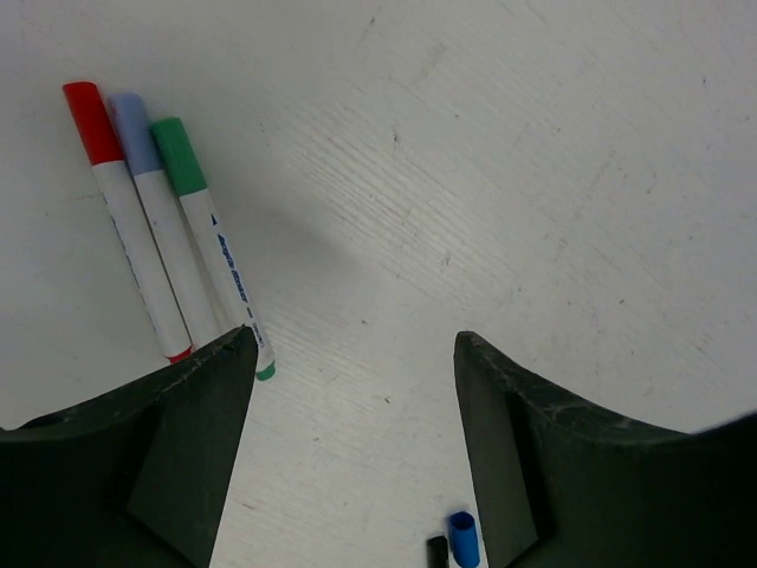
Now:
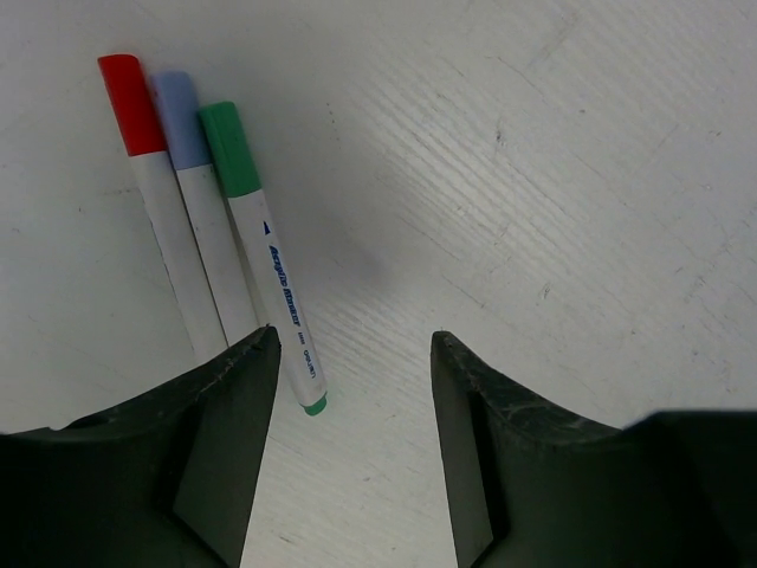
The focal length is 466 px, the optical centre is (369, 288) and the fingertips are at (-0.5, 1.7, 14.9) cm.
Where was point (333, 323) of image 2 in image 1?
[275, 299]
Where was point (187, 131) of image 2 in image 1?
[141, 143]
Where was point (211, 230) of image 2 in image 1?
[166, 224]
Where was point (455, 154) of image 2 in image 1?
[363, 153]
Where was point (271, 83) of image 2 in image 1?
[209, 102]
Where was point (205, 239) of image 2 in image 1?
[161, 232]
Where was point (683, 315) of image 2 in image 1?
[555, 272]
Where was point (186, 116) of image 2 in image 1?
[140, 130]
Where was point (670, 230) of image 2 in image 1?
[534, 204]
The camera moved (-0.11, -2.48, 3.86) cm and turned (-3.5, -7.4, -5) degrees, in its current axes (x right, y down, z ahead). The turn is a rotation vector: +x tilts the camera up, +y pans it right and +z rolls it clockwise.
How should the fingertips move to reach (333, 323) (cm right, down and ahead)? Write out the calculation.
Same point in image 1: (275, 299)
Lens distortion: small
With the camera's turn undone = (275, 299) rotated by (3.5, 7.4, 5) degrees = (337, 265)
Shift in y = 265 - 323 = -58 px
Pixels from centre = 265 - 288 = -23 px
Depth = (focal length × move down - pixels from centre × move ahead) / shift = (466 × (-2.48) - (-23) × 3.86) / (-58) = (-1155.68 - (-88.78)) / (-58) = -1066.9 / (-58) = 18.4 cm
Right of the camera = (x - centre x) × depth / focal length = (333 - 369) × 18.4 / 466 = -1.4 cm
Down from the camera = (y - centre y) × depth / focal length = (323 - 288) × 18.4 / 466 = 1.4 cm
Offset = (right, down, depth) - fingertips = (-1.4, 1.4, 18.4) - (-0.5, 1.7, 14.9) = (-0.9, -0.3, 3.5) cm
Would the fingertips close on that exact spot? no
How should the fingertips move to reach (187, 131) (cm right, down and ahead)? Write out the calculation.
Same point in image 1: (141, 143)
Lens distortion: small
With the camera's turn undone = (141, 143) rotated by (3.5, 7.4, 5) degrees = (221, 103)
Shift in x = 221 - 187 = 34 px
Pixels from centre = 221 - 369 = -148 px
Depth = (focal length × move right - pixels from centre × move ahead) / shift = (466 × (-0.11) - (-148) × 3.86) / 34 = (-51.26 - (-571.28)) / 34 = 520.02 / 34 = 15.3 cm
Right of the camera = (x - centre x) × depth / focal length = (187 - 369) × 15.3 / 466 = -6.0 cm
Down from the camera = (y - centre y) × depth / focal length = (131 - 288) × 15.3 / 466 = -5.2 cm
Offset = (right, down, depth) - fingertips = (-6.0, -5.2, 15.3) - (-0.5, 1.7, 14.9) = (-5.5, -6.9, 0.4) cm
Would the fingertips close on that exact spot? no
